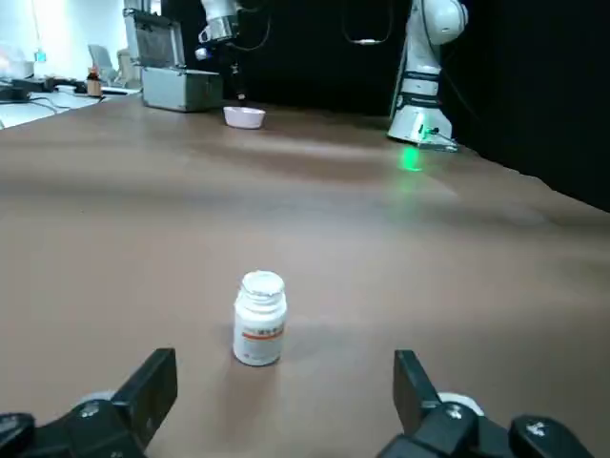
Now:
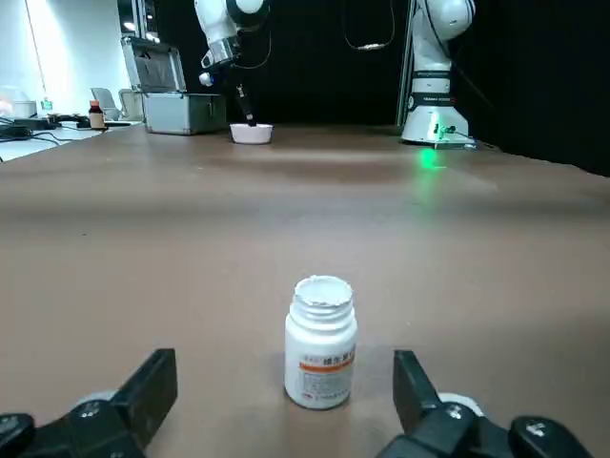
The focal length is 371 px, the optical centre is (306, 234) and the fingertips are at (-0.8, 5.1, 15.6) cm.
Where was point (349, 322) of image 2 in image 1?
[279, 307]
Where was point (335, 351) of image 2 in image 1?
[266, 326]
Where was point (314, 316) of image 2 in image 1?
[253, 301]
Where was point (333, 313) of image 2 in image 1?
[267, 299]
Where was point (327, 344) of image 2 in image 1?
[261, 321]
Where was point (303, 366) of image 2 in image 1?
[245, 335]
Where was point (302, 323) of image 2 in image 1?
[246, 306]
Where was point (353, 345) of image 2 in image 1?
[281, 323]
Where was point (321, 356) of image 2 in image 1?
[257, 328]
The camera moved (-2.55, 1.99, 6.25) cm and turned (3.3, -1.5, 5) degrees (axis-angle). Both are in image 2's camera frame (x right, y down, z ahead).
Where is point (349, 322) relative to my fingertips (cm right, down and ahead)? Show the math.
Match in image 1: (279, 307)
Lens distortion: small
Without the rotation = (279, 307) rotated by (-3.3, 1.5, -5) degrees = (296, 331)
Shift in x = 296 - 349 = -53 px
Pixels from centre = 296 - 306 = -10 px
Depth = (focal length · move right - pixels from centre · move ahead) / shift = (371 · (-2.55) - (-10) · 6.25) / (-53) = (-946.05 - (-62.5)) / (-53) = -883.55 / (-53) = 16.7 cm
Right of the camera = (x - centre x) · depth / focal length = (349 - 306) · 16.7 / 371 = 1.9 cm
Down from the camera = (y - centre y) · depth / focal length = (322 - 234) · 16.7 / 371 = 4.0 cm
Offset = (right, down, depth) - fingertips = (1.9, 4.0, 16.7) - (-0.8, 5.1, 15.6) = (2.7, -1.1, 1.1) cm
Between the fingers? maybe
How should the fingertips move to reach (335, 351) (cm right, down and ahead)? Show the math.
Match in image 1: (266, 326)
Lens distortion: small
Without the rotation = (266, 326) rotated by (-3.3, 1.5, -5) degrees = (284, 352)
Shift in x = 284 - 335 = -51 px
Pixels from centre = 284 - 306 = -22 px
Depth = (focal length · move right - pixels from centre · move ahead) / shift = (371 · (-2.55) - (-22) · 6.25) / (-51) = (-946.05 - (-137.5)) / (-51) = -808.55 / (-51) = 15.9 cm
Right of the camera = (x - centre x) · depth / focal length = (335 - 306) · 15.9 / 371 = 1.2 cm
Down from the camera = (y - centre y) · depth / focal length = (351 - 234) · 15.9 / 371 = 5.0 cm
Offset = (right, down, depth) - fingertips = (1.2, 5.0, 15.9) - (-0.8, 5.1, 15.6) = (2.0, -0.1, 0.3) cm
Between the fingers? maybe
